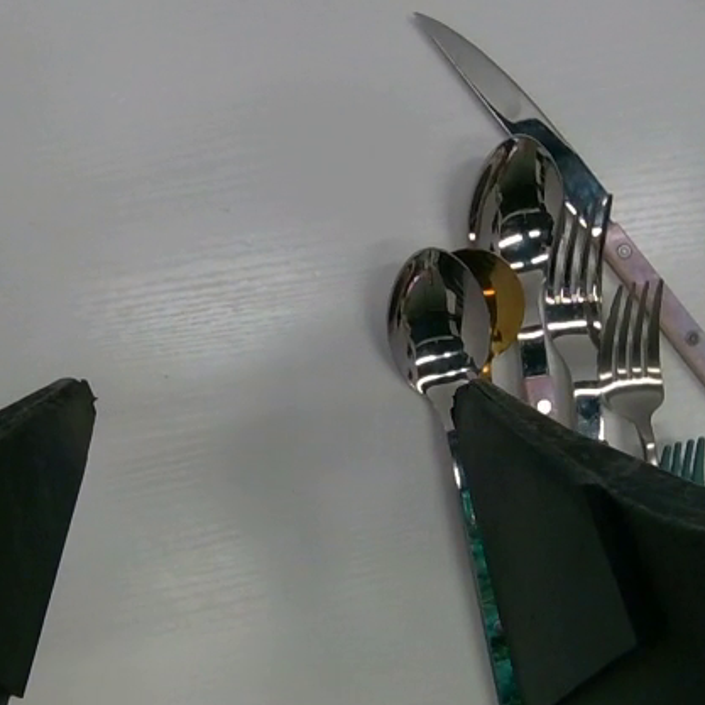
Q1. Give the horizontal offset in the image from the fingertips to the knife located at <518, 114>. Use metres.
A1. right 0.098

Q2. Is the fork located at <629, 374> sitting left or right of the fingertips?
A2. right

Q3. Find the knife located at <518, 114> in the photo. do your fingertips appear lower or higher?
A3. Lower

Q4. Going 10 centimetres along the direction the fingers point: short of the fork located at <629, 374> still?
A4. No

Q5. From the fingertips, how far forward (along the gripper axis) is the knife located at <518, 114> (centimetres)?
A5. 15.8

